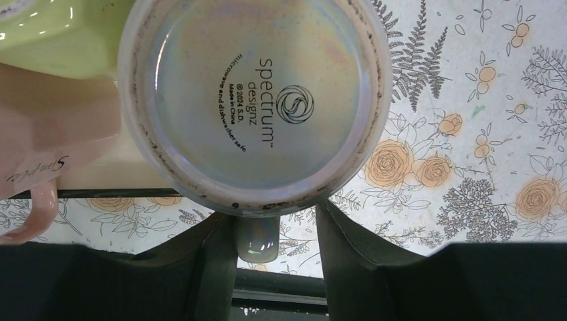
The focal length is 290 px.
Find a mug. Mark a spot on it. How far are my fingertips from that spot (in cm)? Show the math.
Where the fingertips would meet: at (280, 199), depth ≈ 14.9 cm
Mug: at (255, 78), depth ≈ 8.3 cm
Forward = object depth - fingertip depth = 8.3 - 14.9 = -6.6 cm
Right of the fingertips ≈ -0.6 cm
Down from the fingertips ≈ -4.3 cm
Distance = √(forward² + right² + down²) = √((-6.6)² + (-0.6)² + (-4.3)²) = 7.9 cm
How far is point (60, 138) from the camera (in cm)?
13.7
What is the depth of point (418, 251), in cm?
25.8
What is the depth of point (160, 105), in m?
0.084
